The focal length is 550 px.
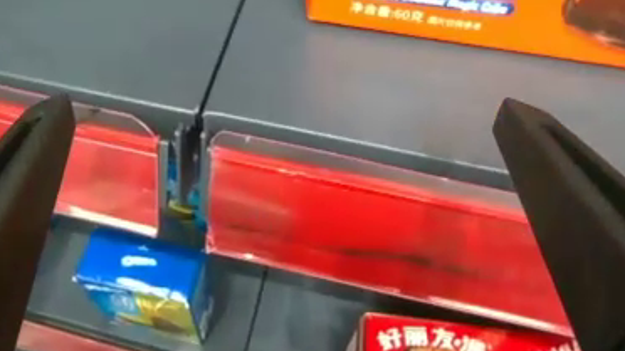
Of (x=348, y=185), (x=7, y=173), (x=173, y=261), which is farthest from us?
(x=173, y=261)

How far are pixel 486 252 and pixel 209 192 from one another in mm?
88

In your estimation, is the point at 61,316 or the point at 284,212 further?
the point at 61,316

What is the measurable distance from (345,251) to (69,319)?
0.401m

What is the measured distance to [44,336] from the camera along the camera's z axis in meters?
0.499

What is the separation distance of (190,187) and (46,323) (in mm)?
380

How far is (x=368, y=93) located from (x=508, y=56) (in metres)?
0.052

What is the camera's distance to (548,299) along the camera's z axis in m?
0.187

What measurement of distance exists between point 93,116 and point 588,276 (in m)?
0.145

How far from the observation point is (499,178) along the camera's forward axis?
0.562 feet

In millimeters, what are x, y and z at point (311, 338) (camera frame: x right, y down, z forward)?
(-3, 150, 526)

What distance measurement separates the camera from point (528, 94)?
7.33 inches

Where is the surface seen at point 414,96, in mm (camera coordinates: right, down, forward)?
(33, -26, 182)

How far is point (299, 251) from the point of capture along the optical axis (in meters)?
0.186

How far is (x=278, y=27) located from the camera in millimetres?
194

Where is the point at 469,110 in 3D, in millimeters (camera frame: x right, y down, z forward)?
(50, -21, 182)

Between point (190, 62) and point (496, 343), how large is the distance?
1.126 feet

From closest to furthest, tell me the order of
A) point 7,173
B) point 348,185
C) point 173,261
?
1. point 7,173
2. point 348,185
3. point 173,261

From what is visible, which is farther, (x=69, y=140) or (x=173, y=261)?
(x=173, y=261)

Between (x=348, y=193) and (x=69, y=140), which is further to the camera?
(x=348, y=193)

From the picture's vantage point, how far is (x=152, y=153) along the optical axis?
0.174m

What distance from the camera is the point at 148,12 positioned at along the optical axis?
7.73 inches

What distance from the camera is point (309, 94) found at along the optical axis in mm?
181
